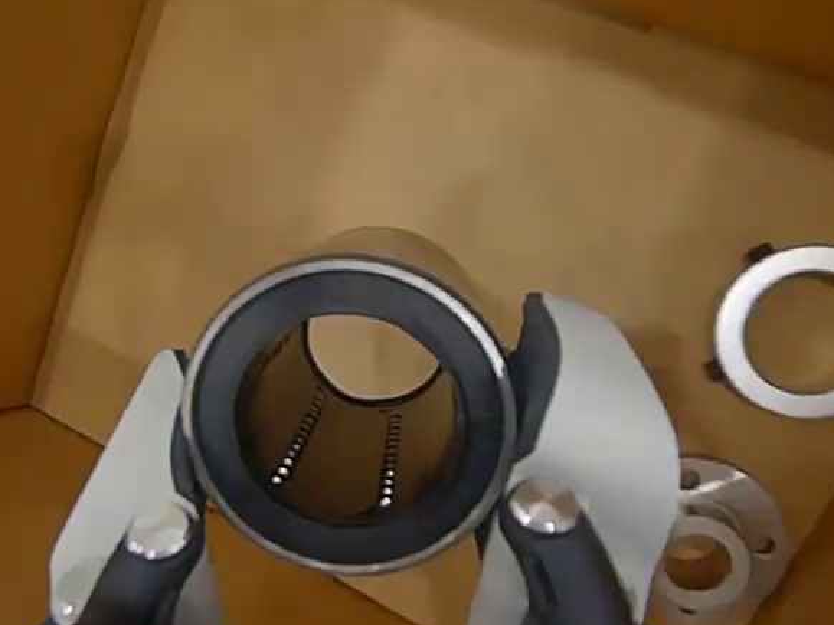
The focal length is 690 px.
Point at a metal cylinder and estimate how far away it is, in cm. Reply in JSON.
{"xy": [349, 421], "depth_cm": 14.3}
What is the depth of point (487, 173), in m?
0.227
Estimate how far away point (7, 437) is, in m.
0.270
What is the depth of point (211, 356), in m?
0.105
